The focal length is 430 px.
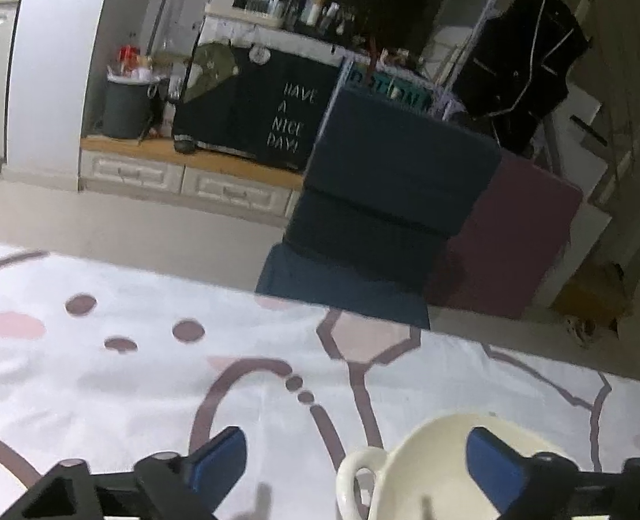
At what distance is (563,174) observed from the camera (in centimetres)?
178.9

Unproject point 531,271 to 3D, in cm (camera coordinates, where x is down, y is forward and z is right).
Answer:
(2.9, 190.7, 101.0)

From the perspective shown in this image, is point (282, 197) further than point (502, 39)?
Yes

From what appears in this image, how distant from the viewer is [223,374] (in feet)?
0.913

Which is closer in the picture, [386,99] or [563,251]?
[386,99]

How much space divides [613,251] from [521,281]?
1172 mm

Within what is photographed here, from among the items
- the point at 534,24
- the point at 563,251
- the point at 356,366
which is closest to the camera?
the point at 356,366

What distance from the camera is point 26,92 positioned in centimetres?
144.8

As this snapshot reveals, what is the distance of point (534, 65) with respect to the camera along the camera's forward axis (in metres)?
1.473

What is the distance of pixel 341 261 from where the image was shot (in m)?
1.042

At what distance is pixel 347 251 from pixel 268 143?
0.945m

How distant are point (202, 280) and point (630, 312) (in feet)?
8.663

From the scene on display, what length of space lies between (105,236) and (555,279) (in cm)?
222.9

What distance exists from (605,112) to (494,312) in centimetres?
115.3

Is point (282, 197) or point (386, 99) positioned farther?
point (282, 197)

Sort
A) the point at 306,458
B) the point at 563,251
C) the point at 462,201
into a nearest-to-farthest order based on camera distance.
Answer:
the point at 306,458 → the point at 462,201 → the point at 563,251

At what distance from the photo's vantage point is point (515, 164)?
61.57 inches

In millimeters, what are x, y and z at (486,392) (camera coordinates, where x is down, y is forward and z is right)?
(114, 346, 146)

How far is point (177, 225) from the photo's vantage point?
1722 mm

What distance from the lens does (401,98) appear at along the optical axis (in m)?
1.658

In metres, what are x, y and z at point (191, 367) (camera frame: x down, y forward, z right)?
(0.069, 0.275, -0.087)

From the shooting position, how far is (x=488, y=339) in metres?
1.819

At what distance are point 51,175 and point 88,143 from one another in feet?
0.809
